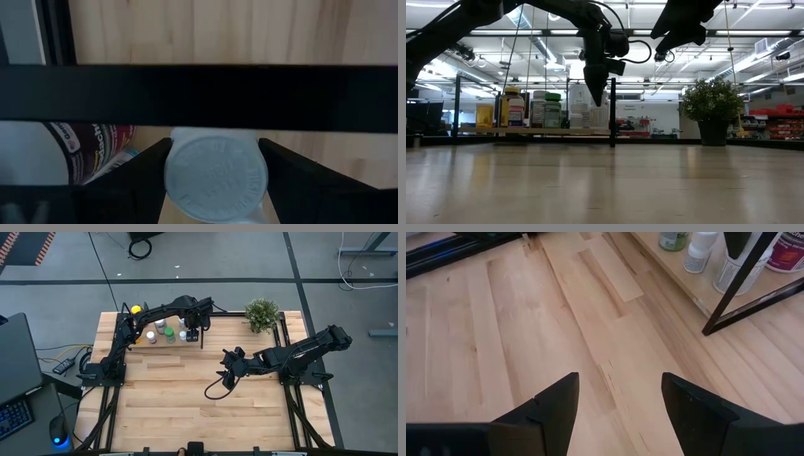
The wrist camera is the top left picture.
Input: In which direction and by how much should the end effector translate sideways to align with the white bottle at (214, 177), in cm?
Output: left 0.4 centimeters
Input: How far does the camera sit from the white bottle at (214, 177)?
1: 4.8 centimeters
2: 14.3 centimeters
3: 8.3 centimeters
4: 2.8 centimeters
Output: 3
